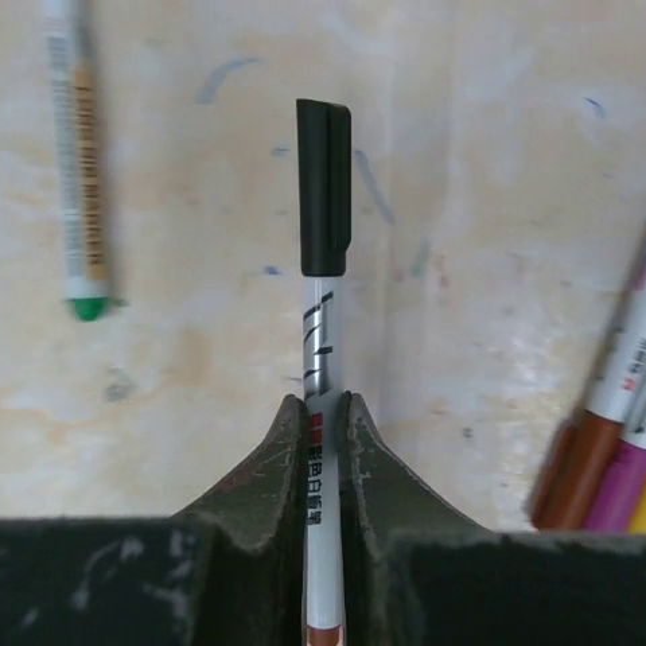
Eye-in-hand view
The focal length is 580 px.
the black cap grip opening (centimetres) = 1.2
the black cap overall length (centimetres) = 3.9
point-to-point distance the thin white pen barrel at (619, 377)–the black cap at (322, 117) (centimetres) = 10.6
camera range to the thin white pen barrel at (619, 377) (centimetres) = 16.1
